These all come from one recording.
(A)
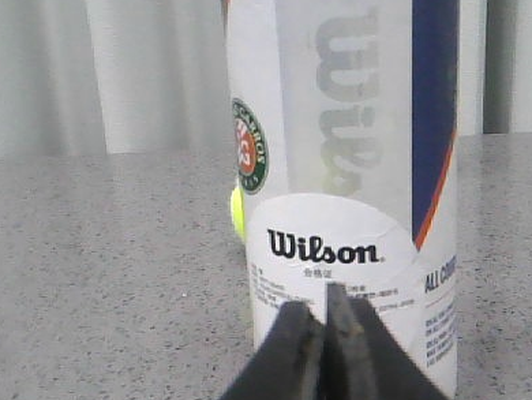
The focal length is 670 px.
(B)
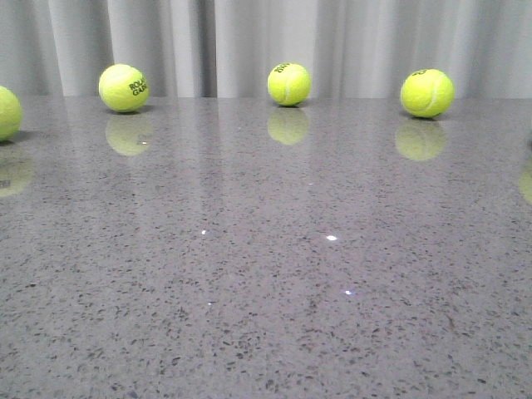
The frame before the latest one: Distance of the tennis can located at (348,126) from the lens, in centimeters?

Estimated at 18.8 cm.

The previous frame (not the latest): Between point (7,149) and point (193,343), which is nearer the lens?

Point (193,343) is nearer the lens.

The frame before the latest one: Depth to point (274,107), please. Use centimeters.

About 19.4 cm.

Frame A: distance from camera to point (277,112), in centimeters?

About 19.4 cm.

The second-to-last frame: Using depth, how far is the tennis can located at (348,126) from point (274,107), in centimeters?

Straight line: 2.2 cm.

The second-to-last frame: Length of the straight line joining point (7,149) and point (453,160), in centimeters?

The distance is about 57.0 cm.

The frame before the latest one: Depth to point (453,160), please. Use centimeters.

Close to 20.9 cm.

